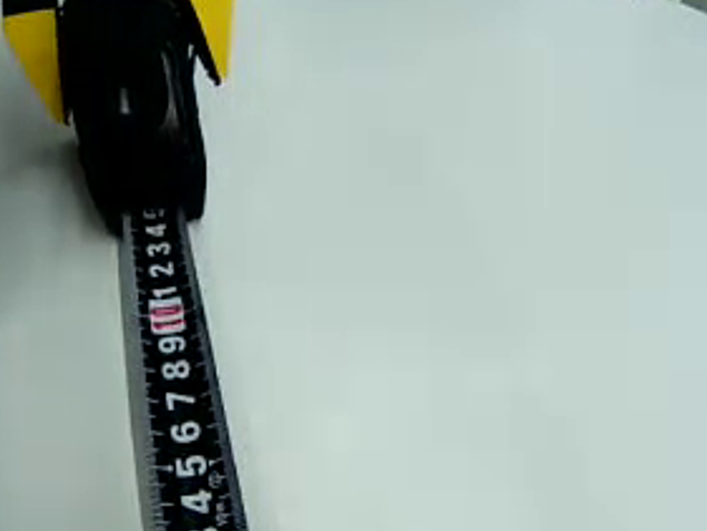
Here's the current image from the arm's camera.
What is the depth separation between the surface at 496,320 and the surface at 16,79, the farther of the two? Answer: Approx. 3.6 inches.
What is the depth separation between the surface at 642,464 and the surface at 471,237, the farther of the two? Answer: Approx. 2.3 inches.
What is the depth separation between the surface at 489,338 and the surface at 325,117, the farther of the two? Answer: Approx. 3.2 inches.
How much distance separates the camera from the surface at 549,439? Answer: Approx. 6.3 inches.
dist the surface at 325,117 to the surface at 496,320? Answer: Approx. 5.3 inches.
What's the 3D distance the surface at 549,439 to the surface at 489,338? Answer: Approx. 1.6 inches.
